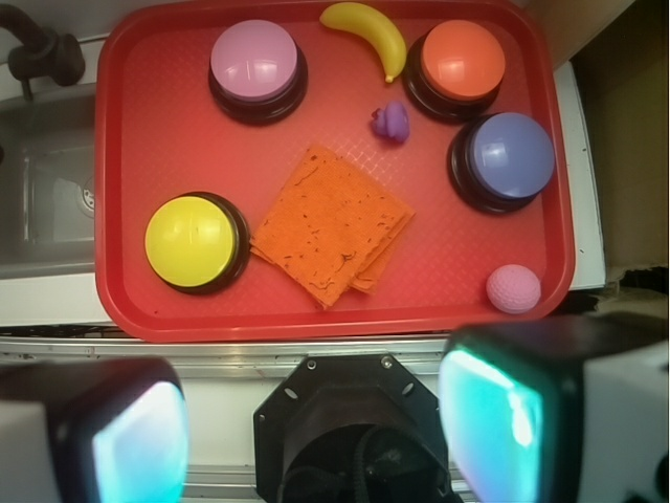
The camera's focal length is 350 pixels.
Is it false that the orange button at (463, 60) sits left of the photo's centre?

yes

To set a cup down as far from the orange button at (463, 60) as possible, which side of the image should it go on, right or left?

left

